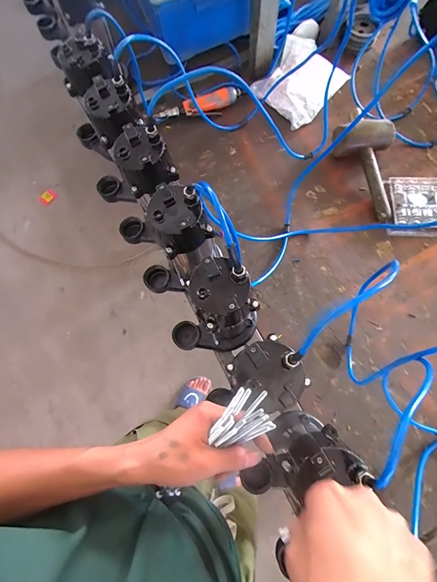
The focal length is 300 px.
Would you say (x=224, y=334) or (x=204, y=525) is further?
(x=224, y=334)

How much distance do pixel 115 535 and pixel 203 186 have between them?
0.41 meters

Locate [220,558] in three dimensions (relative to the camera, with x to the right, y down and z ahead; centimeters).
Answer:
(0.3, 35.1, 38.5)

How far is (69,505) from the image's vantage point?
32.3 centimetres

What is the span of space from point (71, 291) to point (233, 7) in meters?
1.36

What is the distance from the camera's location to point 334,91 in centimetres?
81.8

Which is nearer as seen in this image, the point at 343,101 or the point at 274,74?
the point at 274,74

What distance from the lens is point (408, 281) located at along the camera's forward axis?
0.63 m

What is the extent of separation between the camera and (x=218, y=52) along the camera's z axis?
0.87 metres

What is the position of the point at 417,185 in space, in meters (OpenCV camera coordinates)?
(0.470, -0.249, 0.703)

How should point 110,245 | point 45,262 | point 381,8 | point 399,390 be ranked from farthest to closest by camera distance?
1. point 110,245
2. point 45,262
3. point 399,390
4. point 381,8

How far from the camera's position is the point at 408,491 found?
51.0 centimetres

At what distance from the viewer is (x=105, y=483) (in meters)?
0.30

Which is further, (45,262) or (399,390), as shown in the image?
(45,262)

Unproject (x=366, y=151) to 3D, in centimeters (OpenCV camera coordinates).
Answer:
(35.3, -33.4, 71.2)

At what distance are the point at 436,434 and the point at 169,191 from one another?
2.057 feet

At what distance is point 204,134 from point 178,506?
31.71 inches

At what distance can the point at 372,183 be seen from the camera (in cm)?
69.8

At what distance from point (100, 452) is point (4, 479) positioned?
10.0 centimetres

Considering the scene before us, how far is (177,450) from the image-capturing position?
29.4 centimetres

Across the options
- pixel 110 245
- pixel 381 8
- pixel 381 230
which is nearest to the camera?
pixel 381 8

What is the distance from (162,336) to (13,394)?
0.80 metres

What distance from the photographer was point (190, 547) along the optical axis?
0.33m
